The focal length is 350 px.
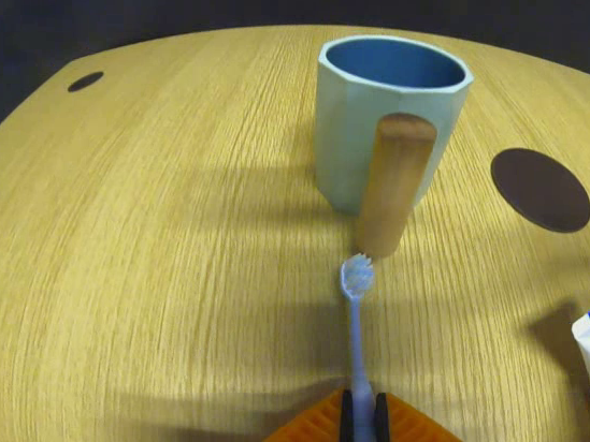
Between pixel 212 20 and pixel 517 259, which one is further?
pixel 212 20

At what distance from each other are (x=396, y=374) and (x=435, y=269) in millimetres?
70

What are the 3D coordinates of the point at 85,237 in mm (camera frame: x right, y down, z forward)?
(-150, 9, 212)

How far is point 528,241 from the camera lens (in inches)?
7.18

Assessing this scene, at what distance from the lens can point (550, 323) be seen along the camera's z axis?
0.481 ft

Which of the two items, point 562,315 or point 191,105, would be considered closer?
point 562,315

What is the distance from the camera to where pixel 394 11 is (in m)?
0.393

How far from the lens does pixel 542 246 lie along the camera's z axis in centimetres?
18.0

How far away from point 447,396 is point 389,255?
0.090m

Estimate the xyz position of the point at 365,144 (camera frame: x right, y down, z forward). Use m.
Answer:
(0.032, -0.042, 0.157)

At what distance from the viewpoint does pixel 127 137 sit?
0.918 feet

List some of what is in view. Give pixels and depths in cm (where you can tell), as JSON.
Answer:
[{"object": "cup", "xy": [386, 118]}, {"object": "toothbrush", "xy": [357, 333], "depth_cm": 15.2}]

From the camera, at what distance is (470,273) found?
173 millimetres

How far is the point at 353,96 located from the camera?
142 mm

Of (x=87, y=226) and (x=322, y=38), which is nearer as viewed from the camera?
(x=87, y=226)

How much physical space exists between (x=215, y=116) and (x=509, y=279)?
0.268 meters

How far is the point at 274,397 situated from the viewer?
140mm

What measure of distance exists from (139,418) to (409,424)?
0.133 m
